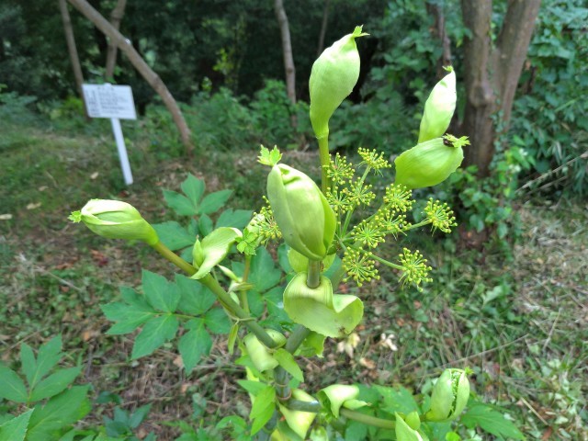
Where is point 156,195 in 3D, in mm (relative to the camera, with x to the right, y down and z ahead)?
(-890, -164, 2588)

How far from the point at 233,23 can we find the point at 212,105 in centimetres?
323

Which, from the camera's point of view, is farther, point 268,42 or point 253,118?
point 268,42

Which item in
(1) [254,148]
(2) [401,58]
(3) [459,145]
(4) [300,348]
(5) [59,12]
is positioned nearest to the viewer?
(3) [459,145]

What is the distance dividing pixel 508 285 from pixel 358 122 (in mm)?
1694

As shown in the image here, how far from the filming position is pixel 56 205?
8.21 ft

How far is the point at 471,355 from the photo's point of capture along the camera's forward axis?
73.0 inches

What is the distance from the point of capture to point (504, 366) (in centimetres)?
182

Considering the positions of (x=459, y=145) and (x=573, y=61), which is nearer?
(x=459, y=145)

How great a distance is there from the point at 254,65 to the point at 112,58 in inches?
131

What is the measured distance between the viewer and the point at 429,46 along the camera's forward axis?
2600 mm

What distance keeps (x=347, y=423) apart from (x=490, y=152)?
1841 mm

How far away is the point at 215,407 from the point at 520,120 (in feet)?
8.74

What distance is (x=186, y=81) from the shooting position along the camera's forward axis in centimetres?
732

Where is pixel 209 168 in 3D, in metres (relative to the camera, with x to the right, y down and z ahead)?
(-0.59, -0.36, 2.79)

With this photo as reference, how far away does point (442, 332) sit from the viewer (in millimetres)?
1932

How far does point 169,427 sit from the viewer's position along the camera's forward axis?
1.55 metres

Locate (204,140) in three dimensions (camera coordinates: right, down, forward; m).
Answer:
(-0.72, -0.65, 3.21)

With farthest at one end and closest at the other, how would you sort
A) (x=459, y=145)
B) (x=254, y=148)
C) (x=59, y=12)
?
1. (x=59, y=12)
2. (x=254, y=148)
3. (x=459, y=145)

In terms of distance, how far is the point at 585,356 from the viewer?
1838 millimetres

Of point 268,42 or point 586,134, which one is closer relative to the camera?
point 586,134

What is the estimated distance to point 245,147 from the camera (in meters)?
3.39

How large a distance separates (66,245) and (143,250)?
0.45 m
